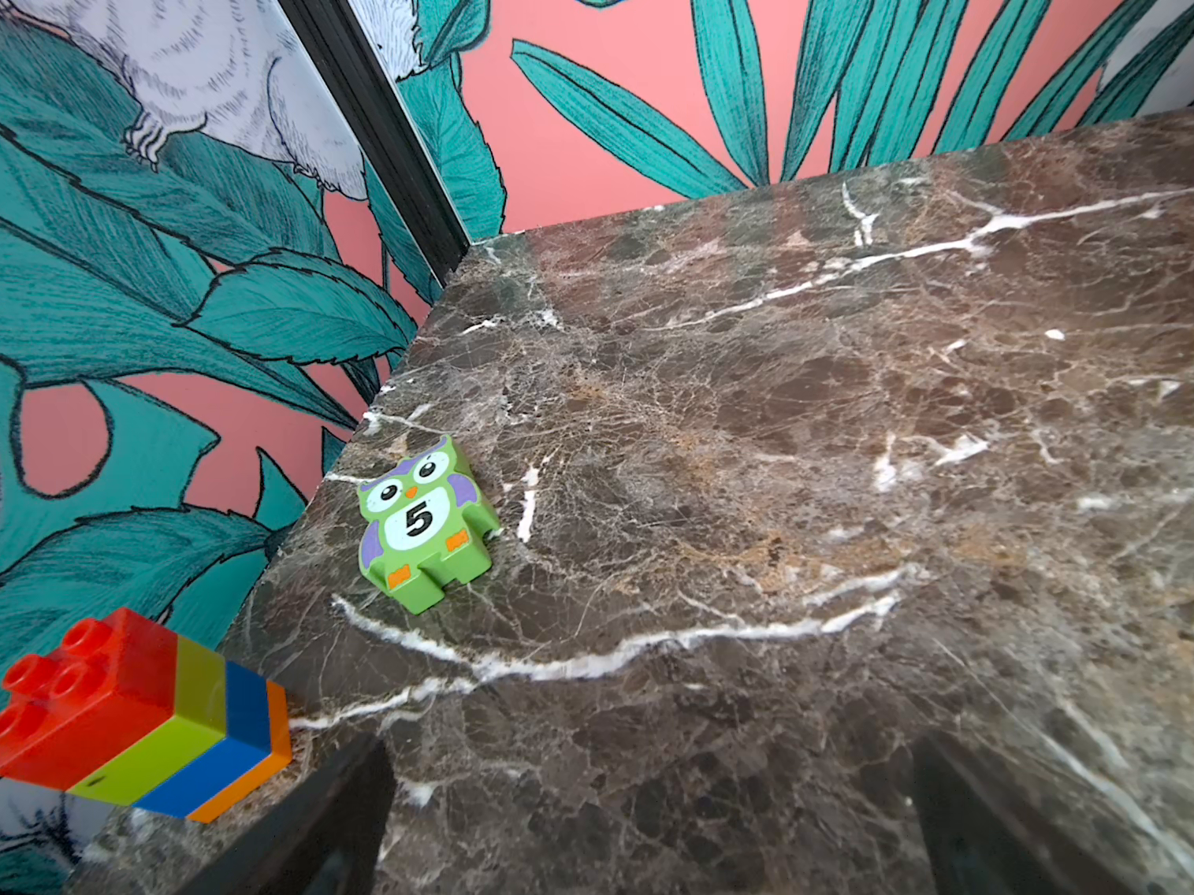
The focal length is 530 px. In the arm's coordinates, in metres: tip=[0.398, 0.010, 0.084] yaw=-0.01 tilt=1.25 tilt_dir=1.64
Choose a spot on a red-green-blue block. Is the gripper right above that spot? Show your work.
Red-green-blue block: pixel (143, 718)
Where the gripper would land: (705, 849)
Gap right in the image ~ -0.153 m
Gap up in the image ~ 0.028 m
Image right, in the arm's axes = (cos(yaw), sin(yaw)) = (cos(-0.01), sin(-0.01)) = (1.000, -0.010)
Image up, in the arm's axes = (-sin(yaw), cos(yaw)) = (0.010, 1.000)
Move = gap right * image right + gap up * image up = -0.153 * (1.000, -0.010) + 0.028 * (0.010, 1.000) = (-0.153, 0.030) m
Target = tip + move = (0.398, 0.010) + (-0.153, 0.030) = (0.245, 0.040) m
Distance to move = sqrt((-0.153)**2 + 0.030**2) = 0.156 m
Lined up (within 0.02 m)? 0.156 >= 0.02, so no
